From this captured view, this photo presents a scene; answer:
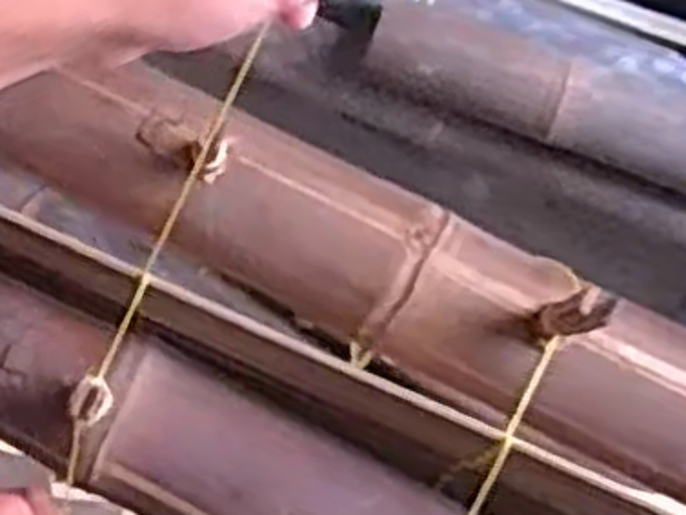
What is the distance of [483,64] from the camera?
3.449 feet

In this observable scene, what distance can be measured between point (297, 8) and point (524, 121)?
648 mm

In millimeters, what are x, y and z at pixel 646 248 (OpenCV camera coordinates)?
(256, -10, 1163)

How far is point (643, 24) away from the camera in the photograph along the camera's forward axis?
124.5 centimetres

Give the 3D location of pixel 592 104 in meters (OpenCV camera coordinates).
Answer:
(0.193, -0.122, 1.052)

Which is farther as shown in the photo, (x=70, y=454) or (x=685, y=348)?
(x=685, y=348)

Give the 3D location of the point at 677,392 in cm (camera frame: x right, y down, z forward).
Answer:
(13.4, 5.4, 55.8)

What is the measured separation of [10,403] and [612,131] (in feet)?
2.182

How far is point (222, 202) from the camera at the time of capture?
1.807 ft

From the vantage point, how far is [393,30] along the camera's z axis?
3.503 feet

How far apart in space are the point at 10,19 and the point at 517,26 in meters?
0.776

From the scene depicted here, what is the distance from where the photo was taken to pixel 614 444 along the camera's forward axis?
0.567 meters

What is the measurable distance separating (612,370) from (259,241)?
0.509 ft

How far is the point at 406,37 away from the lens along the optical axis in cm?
106.6

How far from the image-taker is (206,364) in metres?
0.541

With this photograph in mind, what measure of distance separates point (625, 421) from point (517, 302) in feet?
0.218

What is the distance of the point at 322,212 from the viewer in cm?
55.7

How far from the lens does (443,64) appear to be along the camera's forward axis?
106.1 centimetres

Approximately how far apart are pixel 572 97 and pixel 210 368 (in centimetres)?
58.6
